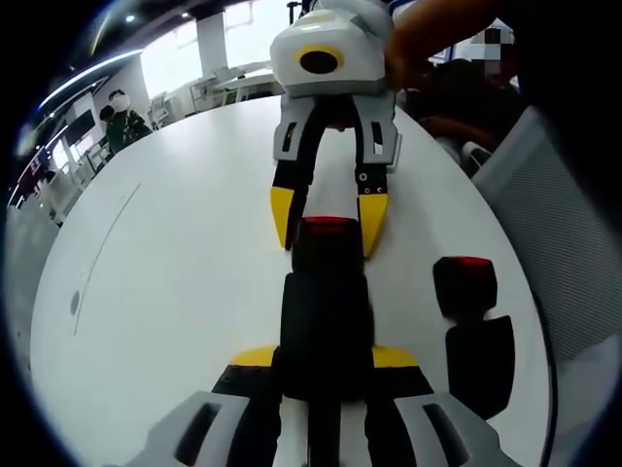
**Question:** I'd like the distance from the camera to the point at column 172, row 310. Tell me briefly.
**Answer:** The point at column 172, row 310 sits 13.6 cm from the camera.

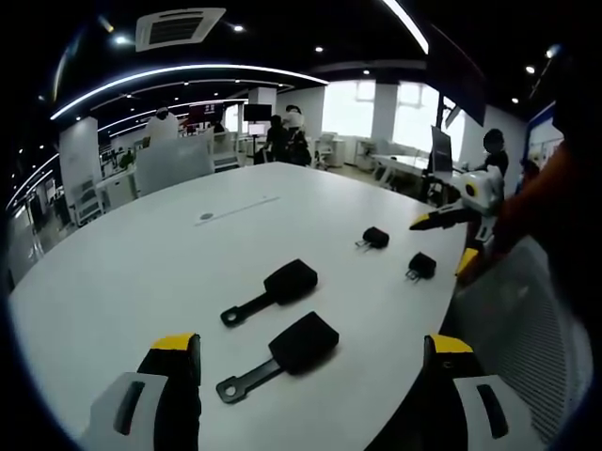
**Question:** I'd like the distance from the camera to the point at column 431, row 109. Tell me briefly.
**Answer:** The point at column 431, row 109 sits 290.1 cm from the camera.

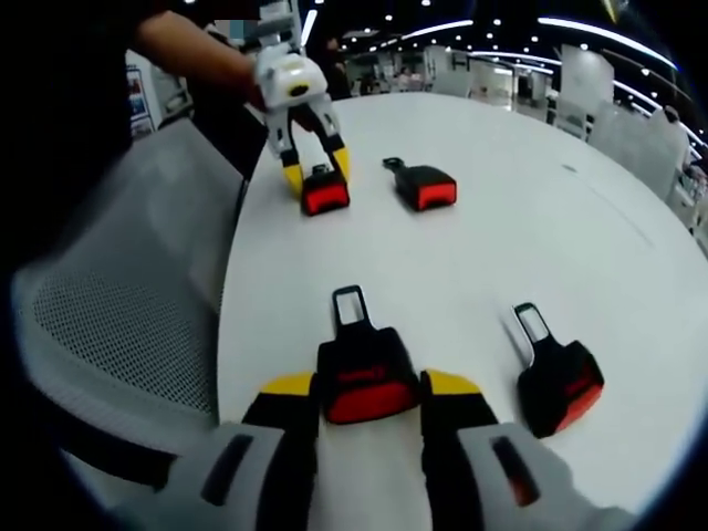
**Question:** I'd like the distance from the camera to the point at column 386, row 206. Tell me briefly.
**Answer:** The point at column 386, row 206 sits 24.5 cm from the camera.

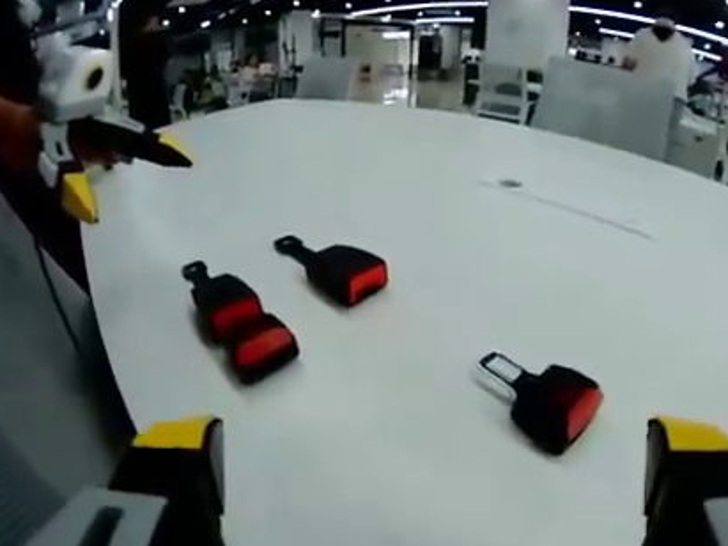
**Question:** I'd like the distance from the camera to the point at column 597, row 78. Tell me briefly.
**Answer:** The point at column 597, row 78 sits 88.3 cm from the camera.

